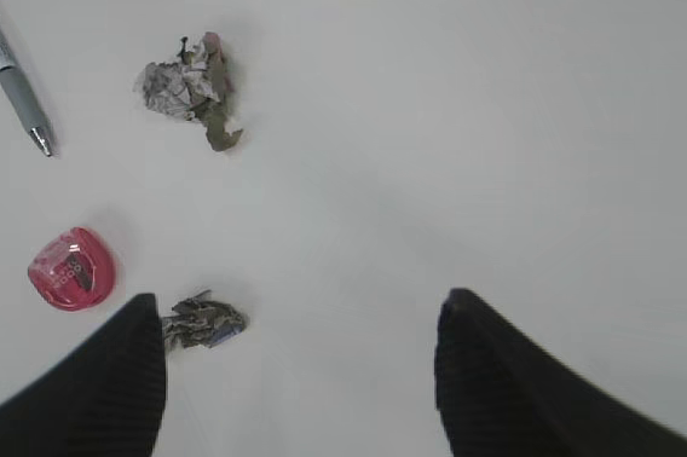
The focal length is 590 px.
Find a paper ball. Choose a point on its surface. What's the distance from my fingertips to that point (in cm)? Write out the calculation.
Where the fingertips would meet: pixel (297, 308), depth ≈ 12.1 cm
Paper ball: pixel (203, 318), depth ≈ 30.3 cm
Forward = object depth - fingertip depth = 30.3 - 12.1 = 18.2 cm
Right of the fingertips ≈ -4.9 cm
Down from the fingertips ≈ 4.3 cm
Total distance = sqrt(forward^2 + right^2 + down^2) = sqrt(18.2^2 + (-4.9)^2 + 4.3^2) = 19.3 cm
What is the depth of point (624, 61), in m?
0.307
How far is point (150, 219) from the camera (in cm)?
32.7
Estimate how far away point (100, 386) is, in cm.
8.2
